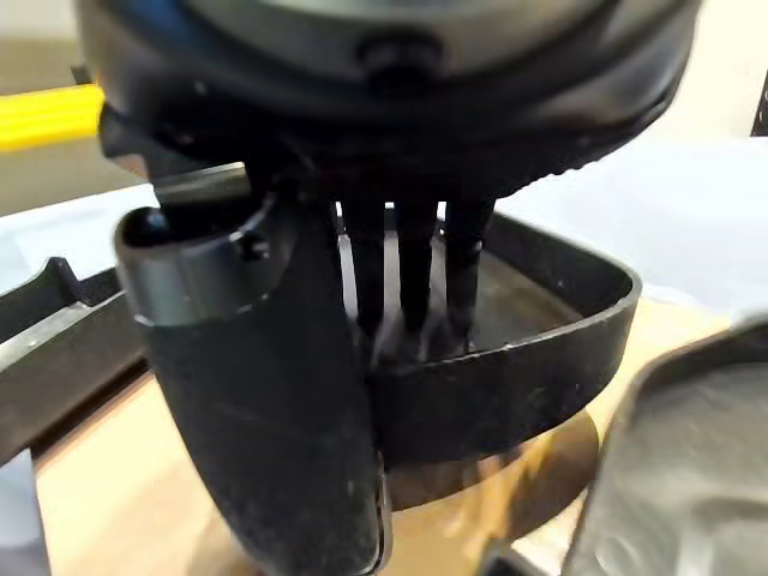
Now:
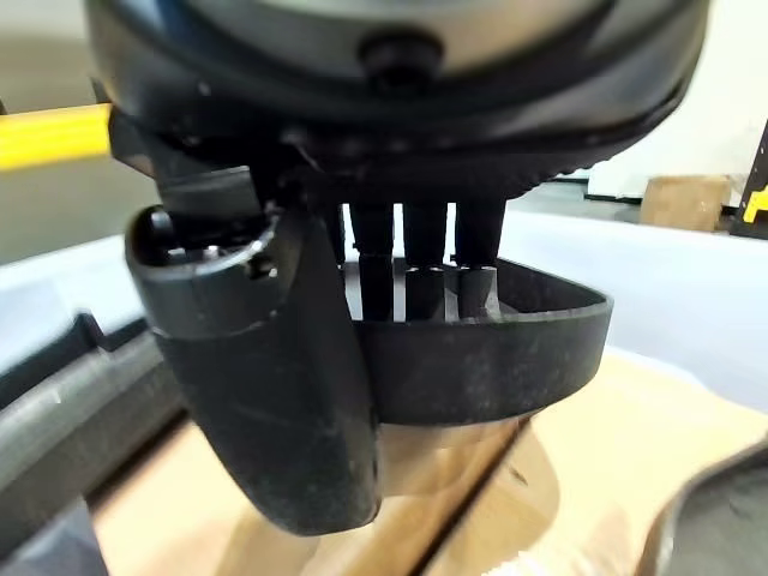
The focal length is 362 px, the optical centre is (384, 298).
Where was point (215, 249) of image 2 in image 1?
moved
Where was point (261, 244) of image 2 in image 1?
moved
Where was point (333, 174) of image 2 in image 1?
on the gripper
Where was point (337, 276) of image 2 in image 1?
on the gripper
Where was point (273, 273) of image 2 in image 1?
moved
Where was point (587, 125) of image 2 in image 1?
on the gripper
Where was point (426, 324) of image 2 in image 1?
on the gripper
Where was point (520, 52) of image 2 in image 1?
on the gripper
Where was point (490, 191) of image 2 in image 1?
on the gripper
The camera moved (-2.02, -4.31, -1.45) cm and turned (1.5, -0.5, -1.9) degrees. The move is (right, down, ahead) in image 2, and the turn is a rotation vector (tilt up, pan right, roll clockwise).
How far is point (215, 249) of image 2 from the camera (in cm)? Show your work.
Same point in image 1: it moved, so can't triangulate
Depth by eye ≈ 6.0 cm
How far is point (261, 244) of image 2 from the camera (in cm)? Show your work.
Same point in image 1: it moved, so can't triangulate
Depth by eye ≈ 5.7 cm
